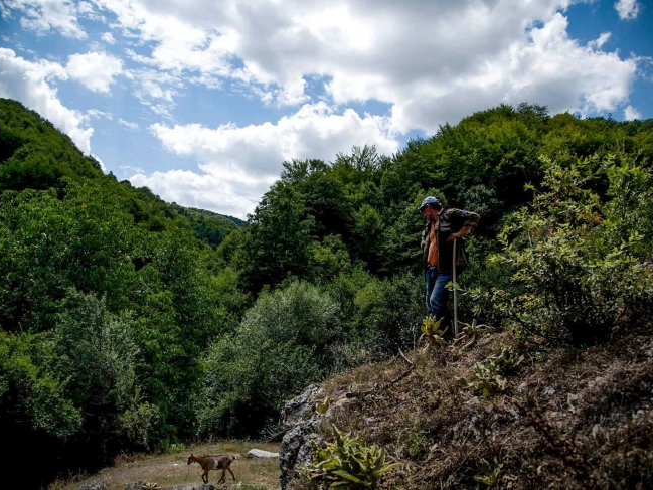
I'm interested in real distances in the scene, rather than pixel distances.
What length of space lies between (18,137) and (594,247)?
168 feet

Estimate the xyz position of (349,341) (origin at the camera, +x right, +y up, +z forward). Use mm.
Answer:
(1143, -4739, 20494)

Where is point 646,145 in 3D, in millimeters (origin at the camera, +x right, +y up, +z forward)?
(21155, 6580, 27172)

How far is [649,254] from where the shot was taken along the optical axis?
4466mm

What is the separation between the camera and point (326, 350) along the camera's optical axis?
67.7 feet

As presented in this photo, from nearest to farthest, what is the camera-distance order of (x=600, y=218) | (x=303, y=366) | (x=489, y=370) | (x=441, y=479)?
(x=441, y=479) → (x=489, y=370) → (x=600, y=218) → (x=303, y=366)

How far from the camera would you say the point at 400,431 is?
3992mm

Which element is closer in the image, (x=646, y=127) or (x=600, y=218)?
(x=600, y=218)

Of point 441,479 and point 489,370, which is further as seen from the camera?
point 489,370

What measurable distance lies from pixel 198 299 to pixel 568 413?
70.4ft

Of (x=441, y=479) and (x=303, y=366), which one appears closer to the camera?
(x=441, y=479)

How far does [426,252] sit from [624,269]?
2.99 meters

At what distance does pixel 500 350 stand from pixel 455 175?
99.7ft

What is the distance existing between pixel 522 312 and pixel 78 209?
2381 centimetres

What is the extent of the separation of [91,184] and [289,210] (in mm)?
19005

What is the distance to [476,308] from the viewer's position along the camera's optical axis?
435 cm

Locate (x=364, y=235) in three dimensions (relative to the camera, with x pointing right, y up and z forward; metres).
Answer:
(3.09, 0.72, 33.56)

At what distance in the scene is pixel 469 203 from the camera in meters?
28.8

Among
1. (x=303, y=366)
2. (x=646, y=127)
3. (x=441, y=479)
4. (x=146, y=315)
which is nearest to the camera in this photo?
(x=441, y=479)

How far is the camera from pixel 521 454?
2.99 metres

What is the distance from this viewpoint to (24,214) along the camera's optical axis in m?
21.9

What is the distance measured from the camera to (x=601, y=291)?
3621mm

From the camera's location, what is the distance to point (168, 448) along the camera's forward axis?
1595cm
